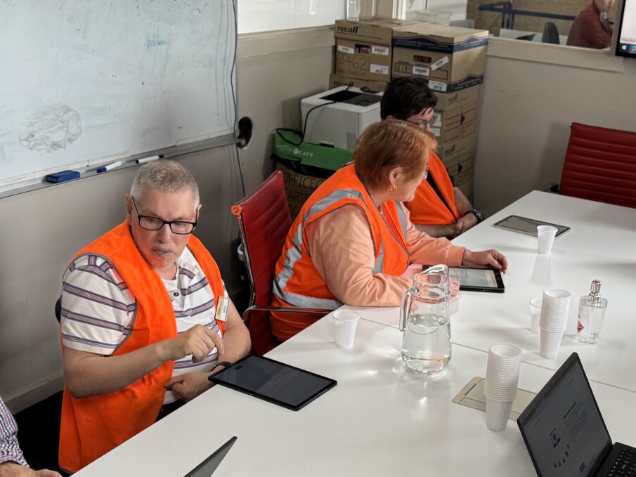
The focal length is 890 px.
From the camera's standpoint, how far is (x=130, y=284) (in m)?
2.39

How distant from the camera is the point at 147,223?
2.42 meters

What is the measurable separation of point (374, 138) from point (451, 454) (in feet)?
4.34

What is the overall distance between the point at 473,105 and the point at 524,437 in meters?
3.82

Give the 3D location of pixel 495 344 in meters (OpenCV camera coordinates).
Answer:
(0.52, 0.31, 2.58)

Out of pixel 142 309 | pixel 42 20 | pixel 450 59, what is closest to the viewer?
pixel 142 309

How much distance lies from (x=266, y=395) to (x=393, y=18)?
3.80 metres

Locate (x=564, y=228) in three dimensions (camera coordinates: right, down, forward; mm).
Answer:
(1081, -45, 3831)

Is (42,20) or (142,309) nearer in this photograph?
(142,309)

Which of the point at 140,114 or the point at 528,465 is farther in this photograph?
the point at 140,114

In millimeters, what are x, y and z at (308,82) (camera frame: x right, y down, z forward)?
(-41, -879, 5172)

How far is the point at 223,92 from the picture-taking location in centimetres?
446

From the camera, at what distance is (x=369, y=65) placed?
16.9 ft

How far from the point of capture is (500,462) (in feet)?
6.43

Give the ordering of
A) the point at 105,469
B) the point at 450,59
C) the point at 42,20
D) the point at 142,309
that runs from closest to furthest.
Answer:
the point at 105,469
the point at 142,309
the point at 42,20
the point at 450,59

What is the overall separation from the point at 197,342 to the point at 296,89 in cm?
292

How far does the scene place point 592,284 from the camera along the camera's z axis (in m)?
2.67

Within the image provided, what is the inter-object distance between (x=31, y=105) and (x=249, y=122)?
1.39m

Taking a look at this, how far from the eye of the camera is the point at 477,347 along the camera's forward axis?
2574mm

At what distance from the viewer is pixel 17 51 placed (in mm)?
3395

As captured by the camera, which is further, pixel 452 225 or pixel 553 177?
pixel 553 177

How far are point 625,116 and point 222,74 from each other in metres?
2.32

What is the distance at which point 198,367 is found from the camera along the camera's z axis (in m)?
2.60
